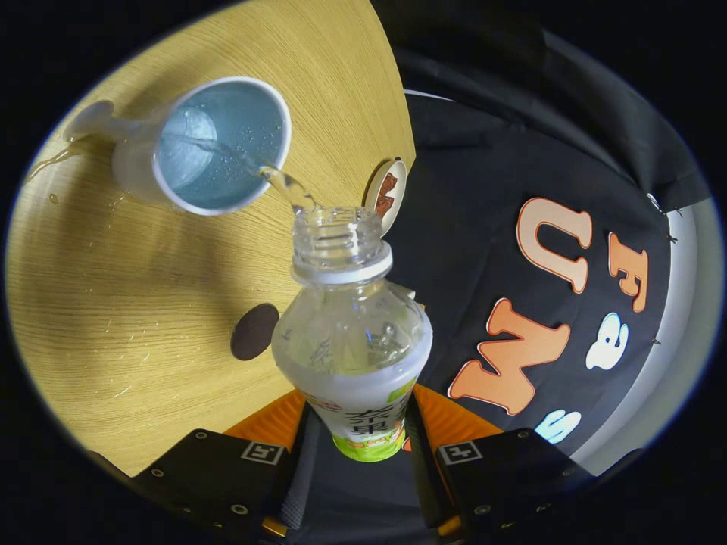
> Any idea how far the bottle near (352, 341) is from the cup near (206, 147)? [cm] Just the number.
19.5
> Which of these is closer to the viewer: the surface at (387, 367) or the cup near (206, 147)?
surface at (387, 367)
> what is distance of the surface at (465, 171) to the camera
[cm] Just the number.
70.5
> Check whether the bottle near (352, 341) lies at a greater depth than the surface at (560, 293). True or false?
false
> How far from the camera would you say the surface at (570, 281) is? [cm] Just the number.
56.4
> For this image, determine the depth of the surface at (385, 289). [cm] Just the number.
9.0
